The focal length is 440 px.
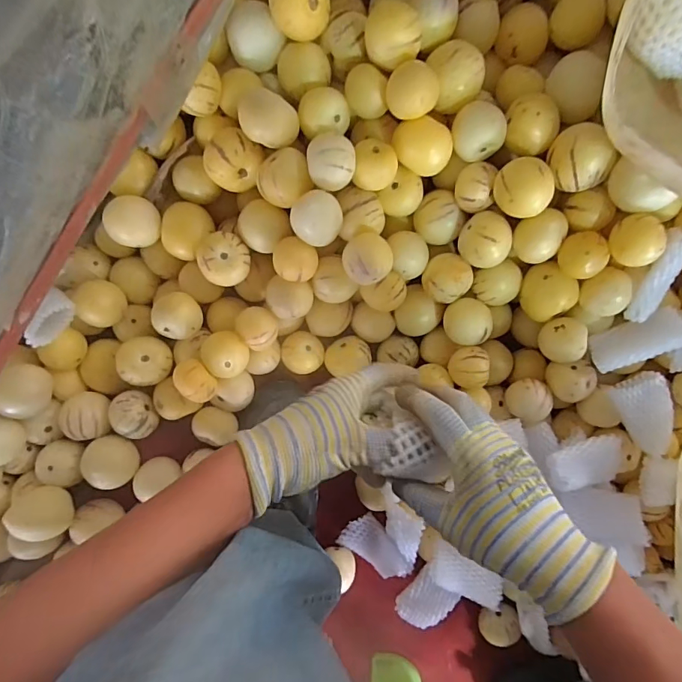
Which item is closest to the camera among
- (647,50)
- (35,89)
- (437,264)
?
(35,89)

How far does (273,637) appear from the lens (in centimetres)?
23.6

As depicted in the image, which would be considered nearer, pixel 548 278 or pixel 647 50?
pixel 647 50

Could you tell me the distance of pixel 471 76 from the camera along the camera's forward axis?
405 mm

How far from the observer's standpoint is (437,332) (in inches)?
19.86

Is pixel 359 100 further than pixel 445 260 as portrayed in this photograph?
No

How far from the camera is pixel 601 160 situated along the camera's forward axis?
38.4 centimetres

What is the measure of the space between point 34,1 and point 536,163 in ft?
1.206

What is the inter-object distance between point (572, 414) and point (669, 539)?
0.174 metres

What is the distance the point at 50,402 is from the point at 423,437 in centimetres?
40.8

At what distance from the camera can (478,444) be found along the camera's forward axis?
290mm

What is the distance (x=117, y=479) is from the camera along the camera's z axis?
0.478 m

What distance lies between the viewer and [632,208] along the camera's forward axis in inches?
15.47

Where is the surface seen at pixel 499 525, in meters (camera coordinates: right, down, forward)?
(0.101, 0.117, 0.272)

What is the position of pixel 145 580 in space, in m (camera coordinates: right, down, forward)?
(-0.111, 0.136, 0.247)

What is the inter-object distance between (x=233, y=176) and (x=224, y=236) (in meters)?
0.056

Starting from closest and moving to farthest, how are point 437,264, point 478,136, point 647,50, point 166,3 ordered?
point 166,3, point 647,50, point 478,136, point 437,264

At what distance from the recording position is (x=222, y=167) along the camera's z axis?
417 mm

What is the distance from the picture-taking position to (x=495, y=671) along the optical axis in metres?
0.530

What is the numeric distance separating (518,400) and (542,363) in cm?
5.4

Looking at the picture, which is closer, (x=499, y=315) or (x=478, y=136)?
(x=478, y=136)

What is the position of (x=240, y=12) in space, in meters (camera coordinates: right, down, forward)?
(-0.089, -0.293, 0.409)
